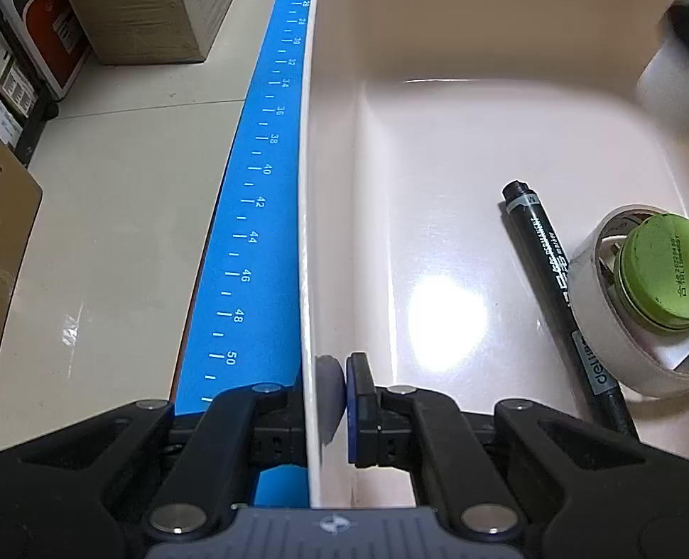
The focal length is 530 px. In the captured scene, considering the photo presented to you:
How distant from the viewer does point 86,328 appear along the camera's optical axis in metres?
0.735

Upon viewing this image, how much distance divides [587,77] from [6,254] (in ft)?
2.735

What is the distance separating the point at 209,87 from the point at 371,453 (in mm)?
945

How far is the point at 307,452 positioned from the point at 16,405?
0.783 m

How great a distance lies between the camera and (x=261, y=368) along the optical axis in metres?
0.226

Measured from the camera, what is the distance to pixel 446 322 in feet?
0.753

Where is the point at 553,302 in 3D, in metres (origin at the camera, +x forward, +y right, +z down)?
(0.221, 0.092, 0.011)

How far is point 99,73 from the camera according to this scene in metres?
0.963

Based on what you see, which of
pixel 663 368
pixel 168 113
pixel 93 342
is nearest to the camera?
pixel 663 368

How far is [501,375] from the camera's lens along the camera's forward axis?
218 millimetres

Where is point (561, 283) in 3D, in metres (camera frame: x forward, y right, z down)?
(0.219, 0.095, 0.003)

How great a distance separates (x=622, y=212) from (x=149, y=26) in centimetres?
93.2

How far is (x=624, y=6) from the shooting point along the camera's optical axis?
9.25 inches

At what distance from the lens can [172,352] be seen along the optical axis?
0.722 m

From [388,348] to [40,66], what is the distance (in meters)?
0.957

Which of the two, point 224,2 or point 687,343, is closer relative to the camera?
point 687,343

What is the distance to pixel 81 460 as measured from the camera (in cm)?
7.6

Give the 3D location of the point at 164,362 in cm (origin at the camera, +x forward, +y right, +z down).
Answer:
(71.6, -25.3, 12.0)

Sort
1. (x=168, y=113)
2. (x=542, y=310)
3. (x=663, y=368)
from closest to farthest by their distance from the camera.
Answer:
(x=663, y=368) → (x=542, y=310) → (x=168, y=113)

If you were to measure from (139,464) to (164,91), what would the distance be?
98.1 cm

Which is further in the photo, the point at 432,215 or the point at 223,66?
the point at 223,66

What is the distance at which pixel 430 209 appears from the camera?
0.253 meters

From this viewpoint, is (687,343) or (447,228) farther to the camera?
(447,228)
